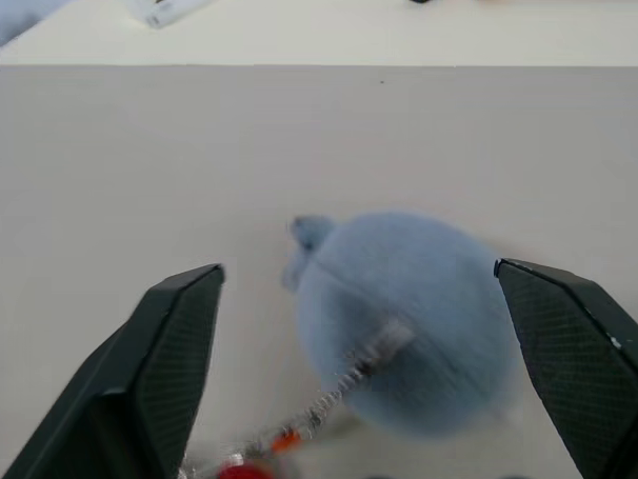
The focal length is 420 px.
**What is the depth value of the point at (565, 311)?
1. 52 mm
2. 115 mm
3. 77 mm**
3

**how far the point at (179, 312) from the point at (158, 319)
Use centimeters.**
0.5 cm

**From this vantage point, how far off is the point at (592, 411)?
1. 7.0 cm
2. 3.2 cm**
1

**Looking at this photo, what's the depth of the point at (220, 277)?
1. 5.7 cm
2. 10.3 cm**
2

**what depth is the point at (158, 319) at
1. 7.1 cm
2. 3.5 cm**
1

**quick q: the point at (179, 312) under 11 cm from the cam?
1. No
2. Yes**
2

